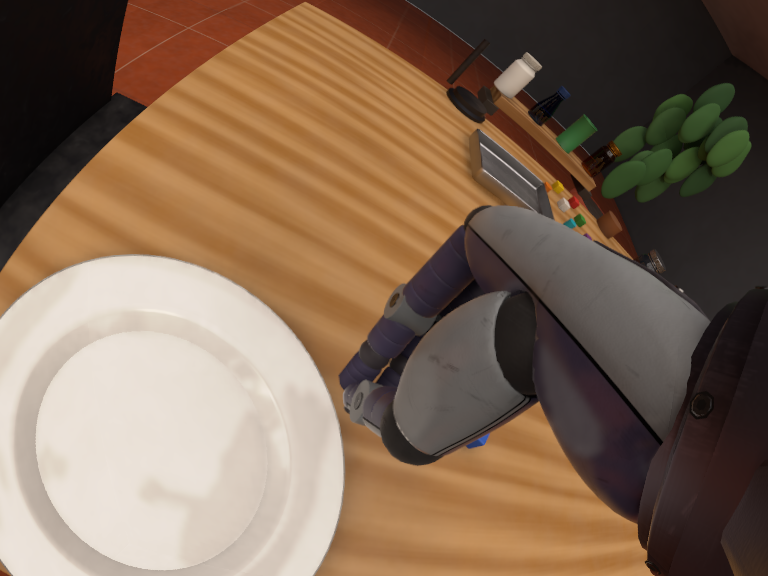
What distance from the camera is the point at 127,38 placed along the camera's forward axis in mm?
1237

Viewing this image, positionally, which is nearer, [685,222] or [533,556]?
[533,556]

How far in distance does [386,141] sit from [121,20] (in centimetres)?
53.2

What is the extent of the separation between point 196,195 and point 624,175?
208.6 centimetres

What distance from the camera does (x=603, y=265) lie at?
0.227ft

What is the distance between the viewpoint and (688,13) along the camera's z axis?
10.735ft

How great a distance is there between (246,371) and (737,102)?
6.685 metres

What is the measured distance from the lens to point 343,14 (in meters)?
2.667

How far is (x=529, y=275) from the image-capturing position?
8.3 cm

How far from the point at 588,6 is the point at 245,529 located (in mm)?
6305

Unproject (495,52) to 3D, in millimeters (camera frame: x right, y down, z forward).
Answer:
(1674, -3535, 4736)

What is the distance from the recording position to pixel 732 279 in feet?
9.821

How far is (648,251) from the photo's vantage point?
425.9 centimetres

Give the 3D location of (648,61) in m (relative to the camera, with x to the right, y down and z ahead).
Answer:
(4.159, -3.561, 4.148)

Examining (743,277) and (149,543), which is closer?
(149,543)

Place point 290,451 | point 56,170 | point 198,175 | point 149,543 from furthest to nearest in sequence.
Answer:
point 56,170 > point 198,175 > point 290,451 > point 149,543

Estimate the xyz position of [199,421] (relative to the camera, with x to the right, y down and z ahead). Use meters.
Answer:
(-0.120, 0.087, 0.215)

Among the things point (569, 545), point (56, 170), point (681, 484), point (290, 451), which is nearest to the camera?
point (681, 484)

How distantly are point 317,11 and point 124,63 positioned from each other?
3.958ft

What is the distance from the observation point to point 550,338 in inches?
2.68

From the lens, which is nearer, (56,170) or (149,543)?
(149,543)

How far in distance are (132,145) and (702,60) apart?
24.091 ft

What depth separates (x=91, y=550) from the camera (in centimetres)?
13.3
